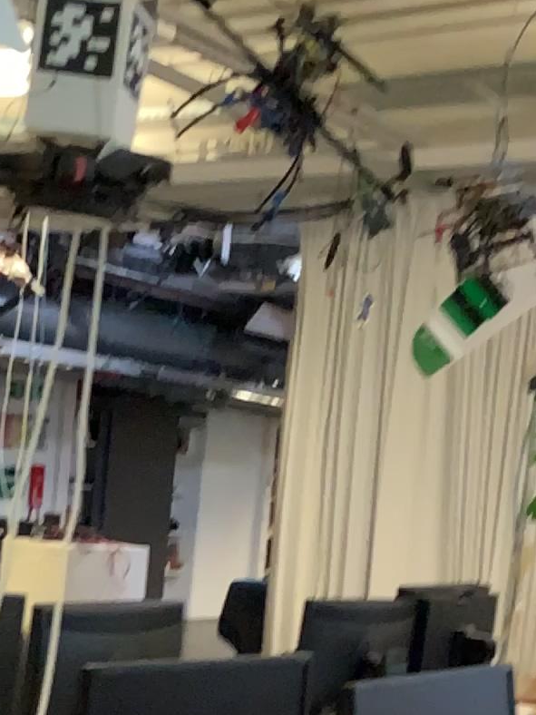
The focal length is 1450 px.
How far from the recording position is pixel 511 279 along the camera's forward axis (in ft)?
13.8

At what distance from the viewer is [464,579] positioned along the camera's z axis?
444cm

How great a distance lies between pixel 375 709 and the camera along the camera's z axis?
278 cm

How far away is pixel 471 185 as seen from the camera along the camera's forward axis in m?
3.10

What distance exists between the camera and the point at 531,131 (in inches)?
129

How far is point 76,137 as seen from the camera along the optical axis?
1.91 m

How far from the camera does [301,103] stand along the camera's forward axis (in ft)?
8.07
